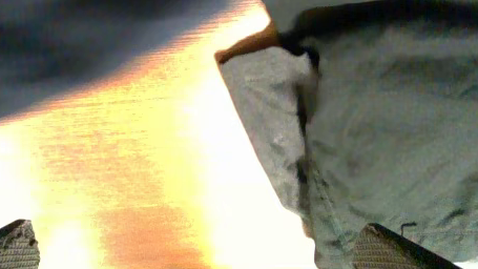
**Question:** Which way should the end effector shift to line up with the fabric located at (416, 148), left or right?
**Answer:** Right, I think.

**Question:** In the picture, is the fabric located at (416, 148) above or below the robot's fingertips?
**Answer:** The fabric located at (416, 148) appears above the robot's fingertips in the picture.

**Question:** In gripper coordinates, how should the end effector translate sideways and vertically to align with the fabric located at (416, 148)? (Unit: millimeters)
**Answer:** Move the gripper 154 millimeters right and 49 millimeters down.

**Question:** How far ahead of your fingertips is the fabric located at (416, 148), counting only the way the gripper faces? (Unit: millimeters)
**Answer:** Still 135 millimeters.

